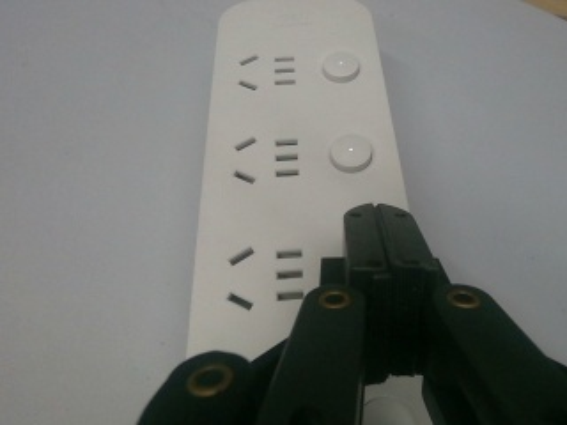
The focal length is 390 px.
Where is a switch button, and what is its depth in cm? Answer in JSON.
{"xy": [353, 154], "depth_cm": 13.1}
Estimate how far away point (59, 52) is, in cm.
19.9
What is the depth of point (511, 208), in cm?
16.0
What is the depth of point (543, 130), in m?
0.179
